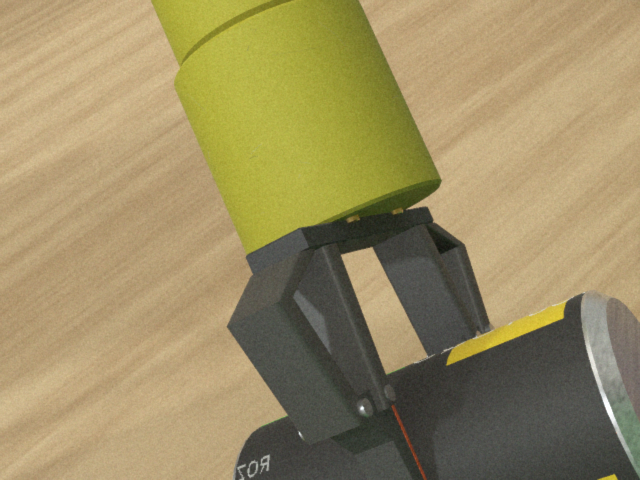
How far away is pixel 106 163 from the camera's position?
0.478m

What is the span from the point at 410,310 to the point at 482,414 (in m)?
0.077

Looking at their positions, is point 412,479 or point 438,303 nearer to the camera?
point 412,479

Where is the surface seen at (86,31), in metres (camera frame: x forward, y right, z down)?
(0.534, -0.128, -0.114)

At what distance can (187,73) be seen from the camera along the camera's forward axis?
278mm

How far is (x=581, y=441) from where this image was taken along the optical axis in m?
0.233

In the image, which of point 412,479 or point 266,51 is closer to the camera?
point 412,479

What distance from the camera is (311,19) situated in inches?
10.58

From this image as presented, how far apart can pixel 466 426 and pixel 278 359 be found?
0.181 ft

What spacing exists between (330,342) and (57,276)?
0.735 ft

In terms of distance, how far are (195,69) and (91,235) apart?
0.645ft

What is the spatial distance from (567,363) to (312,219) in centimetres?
7.6

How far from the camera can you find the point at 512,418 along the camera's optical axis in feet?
0.796

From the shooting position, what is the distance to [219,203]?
46.4cm

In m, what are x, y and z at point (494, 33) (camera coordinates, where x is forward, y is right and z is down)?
(0.535, 0.096, -0.113)

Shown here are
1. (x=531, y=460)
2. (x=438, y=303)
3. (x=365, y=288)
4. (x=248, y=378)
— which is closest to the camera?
(x=531, y=460)

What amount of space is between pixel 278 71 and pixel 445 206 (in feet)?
0.702

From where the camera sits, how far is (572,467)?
235mm

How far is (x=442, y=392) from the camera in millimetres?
259

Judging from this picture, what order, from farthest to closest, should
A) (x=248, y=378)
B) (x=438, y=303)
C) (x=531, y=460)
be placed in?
(x=248, y=378)
(x=438, y=303)
(x=531, y=460)

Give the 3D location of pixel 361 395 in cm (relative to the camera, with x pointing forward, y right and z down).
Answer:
(24.1, 1.0, 3.8)

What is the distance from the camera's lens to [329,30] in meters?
0.270

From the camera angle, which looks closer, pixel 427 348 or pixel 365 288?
pixel 427 348
